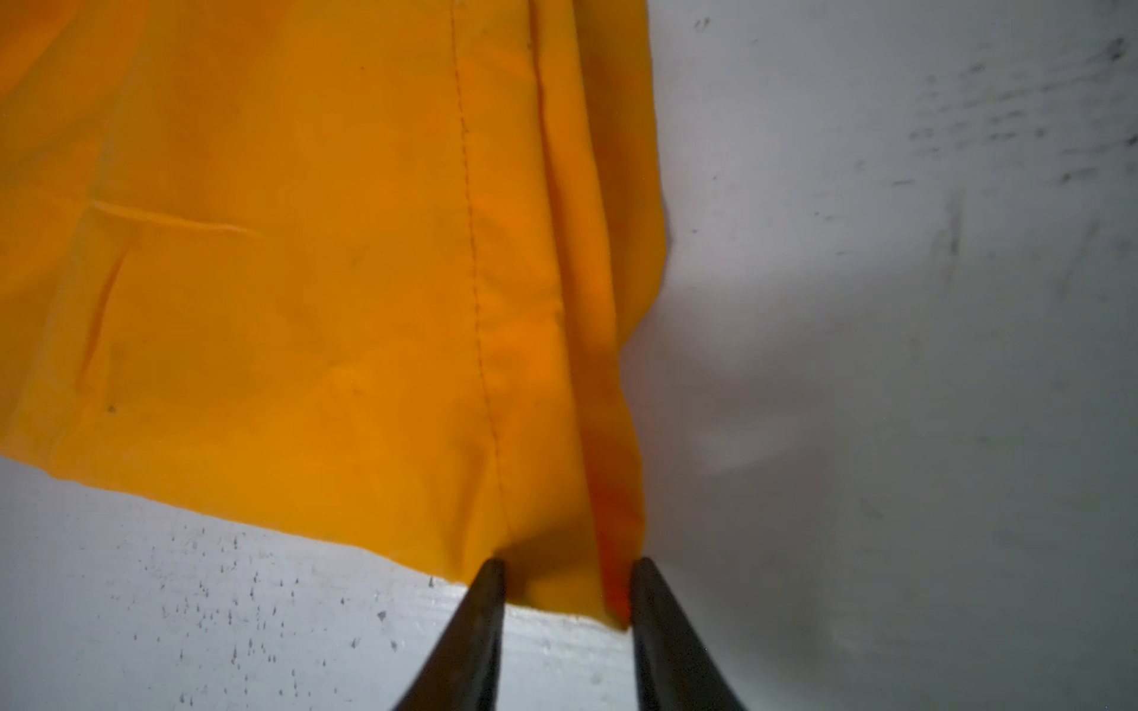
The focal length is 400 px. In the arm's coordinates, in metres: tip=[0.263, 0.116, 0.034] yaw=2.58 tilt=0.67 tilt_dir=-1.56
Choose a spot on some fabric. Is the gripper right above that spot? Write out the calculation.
Fabric: pixel (333, 218)
Spot straight below the gripper: (593, 542)
Offset right in the picture ~ -0.073 m
Offset up in the picture ~ 0.090 m
Picture right, in the arm's axes = (cos(yaw), sin(yaw)) = (cos(2.58), sin(2.58)) = (-0.846, 0.533)
Picture up, in the arm's axes = (-sin(yaw), cos(yaw)) = (-0.533, -0.846)
Move = offset right * picture right + offset up * picture up = -0.073 * (-0.846, 0.533) + 0.090 * (-0.533, -0.846) = (0.014, -0.115) m
New position = tip + move = (0.263, 0.116) + (0.014, -0.115) = (0.277, 0.001) m
Length of the move = sqrt(0.014**2 + (-0.115)**2) = 0.116 m
Lined up (within 0.02 m)? 0.116 >= 0.02, so no
